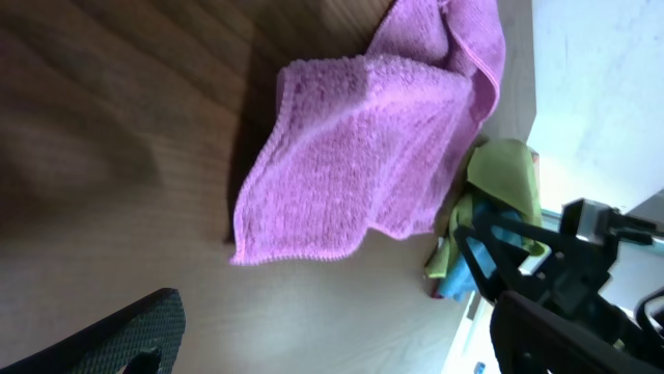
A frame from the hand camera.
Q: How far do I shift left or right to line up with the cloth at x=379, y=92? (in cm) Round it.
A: right by 2cm
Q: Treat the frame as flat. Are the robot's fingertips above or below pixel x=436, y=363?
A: above
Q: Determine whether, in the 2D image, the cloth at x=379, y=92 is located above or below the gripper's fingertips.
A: above
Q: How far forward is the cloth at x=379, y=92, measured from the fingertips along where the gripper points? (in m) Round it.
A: 0.09m
